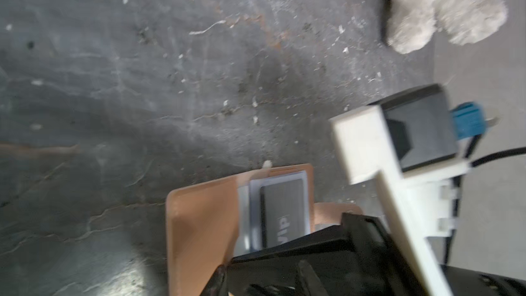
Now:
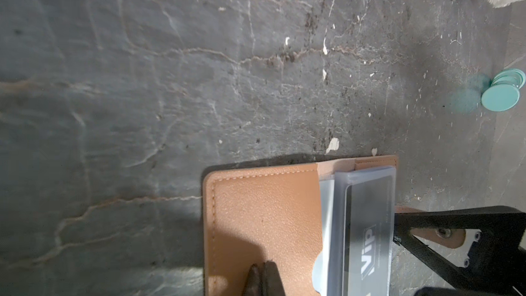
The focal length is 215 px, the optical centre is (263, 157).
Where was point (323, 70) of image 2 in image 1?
[254, 116]
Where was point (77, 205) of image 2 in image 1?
[99, 209]
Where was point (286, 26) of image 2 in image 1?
[225, 94]
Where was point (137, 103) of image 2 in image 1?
[132, 150]
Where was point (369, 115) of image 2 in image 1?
[296, 142]
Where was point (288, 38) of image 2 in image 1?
[226, 101]
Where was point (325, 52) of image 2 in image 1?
[255, 105]
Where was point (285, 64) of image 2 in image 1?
[225, 117]
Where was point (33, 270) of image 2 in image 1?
[75, 244]
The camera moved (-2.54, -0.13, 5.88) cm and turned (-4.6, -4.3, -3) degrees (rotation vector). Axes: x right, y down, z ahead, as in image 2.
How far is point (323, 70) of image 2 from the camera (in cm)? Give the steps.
Same point in image 1: (254, 116)
Lens distortion: small
Corrected for the turn = (254, 116) rotated by (4.6, 4.3, 3) degrees = (273, 98)
Parallax in x = 273 − 323 = -50 px
Pixels from centre = 273 − 263 = 10 px
Depth = (focal length × move right − pixels from centre × move ahead) ÷ parallax = (215 × (-2.54) − 10 × 5.88) ÷ (-50) = (-546.1 − 58.8) ÷ (-50) = -604.9 ÷ (-50) = 12.1 cm
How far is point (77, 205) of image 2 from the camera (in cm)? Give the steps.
Same point in image 1: (99, 209)
Lens distortion: small
Corrected for the turn = (99, 209) rotated by (4.6, 4.3, 3) degrees = (123, 181)
Parallax in x = 123 − 77 = 46 px
Pixels from centre = 123 − 263 = -140 px
Depth = (focal length × move right − pixels from centre × move ahead) ÷ parallax = (215 × (-2.54) − (-140) × 5.88) ÷ 46 = (-546.1 − (-823.2)) ÷ 46 = 277.1 ÷ 46 = 6.0 cm
